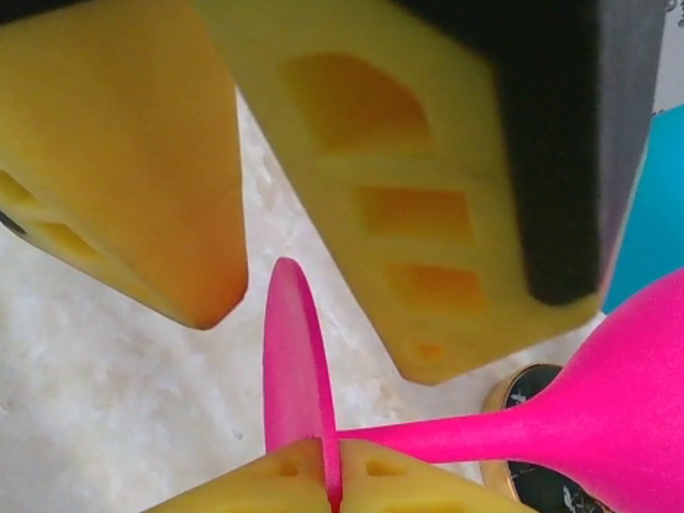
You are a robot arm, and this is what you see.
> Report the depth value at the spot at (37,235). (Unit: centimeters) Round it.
The camera is 9 cm from the spot at (37,235).
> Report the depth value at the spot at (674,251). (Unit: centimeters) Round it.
The camera is 23 cm from the spot at (674,251).
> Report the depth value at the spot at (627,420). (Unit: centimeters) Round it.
The camera is 11 cm from the spot at (627,420).
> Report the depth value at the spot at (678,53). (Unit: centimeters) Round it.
The camera is 60 cm from the spot at (678,53).
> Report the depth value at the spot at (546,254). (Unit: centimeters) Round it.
The camera is 5 cm from the spot at (546,254).
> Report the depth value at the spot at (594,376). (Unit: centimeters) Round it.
The camera is 12 cm from the spot at (594,376).
